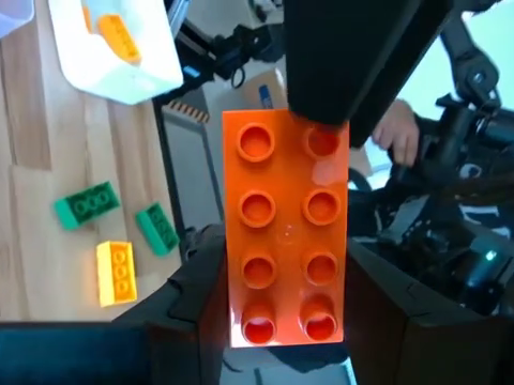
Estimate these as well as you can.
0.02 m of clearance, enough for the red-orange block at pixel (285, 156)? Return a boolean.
False

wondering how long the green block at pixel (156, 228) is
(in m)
0.063 m

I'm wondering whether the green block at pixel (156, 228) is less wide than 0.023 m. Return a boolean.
False

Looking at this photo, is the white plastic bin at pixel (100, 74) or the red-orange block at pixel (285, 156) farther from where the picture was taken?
The white plastic bin

